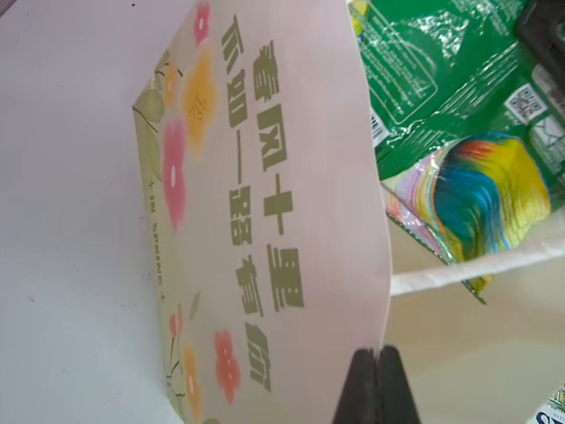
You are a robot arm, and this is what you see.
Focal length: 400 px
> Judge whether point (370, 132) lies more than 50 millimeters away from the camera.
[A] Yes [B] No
[A] Yes
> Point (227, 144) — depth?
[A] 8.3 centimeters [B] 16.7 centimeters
[B] 16.7 centimeters
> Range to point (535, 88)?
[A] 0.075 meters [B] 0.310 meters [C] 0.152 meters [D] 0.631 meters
[C] 0.152 meters
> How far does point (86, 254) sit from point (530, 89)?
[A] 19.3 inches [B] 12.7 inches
[B] 12.7 inches
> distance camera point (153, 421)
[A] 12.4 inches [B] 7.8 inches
[A] 12.4 inches
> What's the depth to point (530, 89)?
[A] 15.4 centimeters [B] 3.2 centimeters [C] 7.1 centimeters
[A] 15.4 centimeters
